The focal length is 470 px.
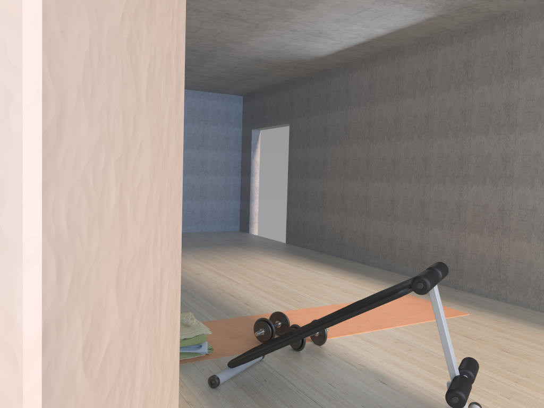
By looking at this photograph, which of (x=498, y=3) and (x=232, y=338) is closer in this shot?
(x=232, y=338)

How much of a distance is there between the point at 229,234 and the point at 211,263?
3.04m

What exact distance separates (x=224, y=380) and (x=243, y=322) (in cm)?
110

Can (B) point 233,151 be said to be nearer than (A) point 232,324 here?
No

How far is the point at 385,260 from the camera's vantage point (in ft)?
19.6

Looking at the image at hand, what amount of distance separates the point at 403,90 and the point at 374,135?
27.9 inches

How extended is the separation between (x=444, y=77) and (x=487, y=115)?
73 cm

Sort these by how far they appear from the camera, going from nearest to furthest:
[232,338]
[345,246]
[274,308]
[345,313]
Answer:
[345,313]
[232,338]
[274,308]
[345,246]

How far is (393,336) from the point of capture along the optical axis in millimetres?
3477

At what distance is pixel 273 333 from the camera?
3.17 meters

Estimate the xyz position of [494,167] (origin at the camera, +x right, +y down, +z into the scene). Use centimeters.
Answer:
(219, -36, 463)

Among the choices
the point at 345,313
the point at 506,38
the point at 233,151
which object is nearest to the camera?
the point at 345,313

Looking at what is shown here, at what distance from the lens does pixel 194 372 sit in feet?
8.98

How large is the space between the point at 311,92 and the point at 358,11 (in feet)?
9.51

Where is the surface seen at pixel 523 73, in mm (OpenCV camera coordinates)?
(2331, -1216, 4376)

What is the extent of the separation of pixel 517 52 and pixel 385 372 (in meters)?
3.34

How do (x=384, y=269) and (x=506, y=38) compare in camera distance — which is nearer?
(x=506, y=38)

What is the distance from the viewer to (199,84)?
8531 mm

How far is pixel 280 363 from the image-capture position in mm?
2908

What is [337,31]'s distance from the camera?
519cm

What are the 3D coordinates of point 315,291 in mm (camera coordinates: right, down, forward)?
(442, 886, 4746)

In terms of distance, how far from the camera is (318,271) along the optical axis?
227 inches

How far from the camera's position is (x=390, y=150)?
5.90m
